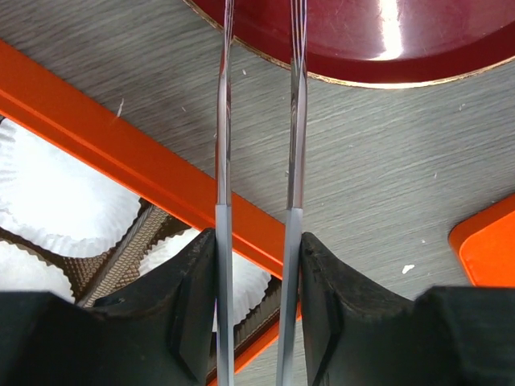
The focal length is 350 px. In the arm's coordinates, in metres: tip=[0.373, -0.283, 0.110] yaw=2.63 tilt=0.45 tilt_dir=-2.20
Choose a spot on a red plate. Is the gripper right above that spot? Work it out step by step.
Red plate: pixel (384, 43)
Where the gripper would land: (250, 165)
Error right in the picture: about 0.076 m
Error up in the picture: about 0.075 m
Picture right, in the arm's axes = (cos(yaw), sin(yaw)) = (cos(2.63), sin(2.63)) = (-0.872, 0.490)
Picture up, in the arm's axes = (-sin(yaw), cos(yaw)) = (-0.490, -0.872)
Move = error right * picture right + error up * picture up = 0.076 * (-0.872, 0.490) + 0.075 * (-0.490, -0.872) = (-0.103, -0.028) m
Target = tip + move = (0.373, -0.283) + (-0.103, -0.028) = (0.270, -0.311) m
Length of the move = sqrt((-0.103)^2 + (-0.028)^2) = 0.107 m
Lined up (within 0.02 m)? 0.107 >= 0.02, so no
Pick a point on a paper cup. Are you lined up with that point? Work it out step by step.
Paper cup: pixel (47, 197)
Where the gripper would land: (250, 165)
Error right in the picture: about -0.133 m
Error up in the picture: about -0.016 m
Picture right, in the arm's axes = (cos(yaw), sin(yaw)) = (cos(2.63), sin(2.63)) = (-0.872, 0.490)
Picture up, in the arm's axes = (-sin(yaw), cos(yaw)) = (-0.490, -0.872)
Move = error right * picture right + error up * picture up = -0.133 * (-0.872, 0.490) + (-0.016) * (-0.490, -0.872) = (0.124, -0.051) m
Target = tip + move = (0.373, -0.283) + (0.124, -0.051) = (0.497, -0.334) m
Length of the move = sqrt(0.124^2 + (-0.051)^2) = 0.134 m
Lined up (within 0.02 m)? 0.134 >= 0.02, so no
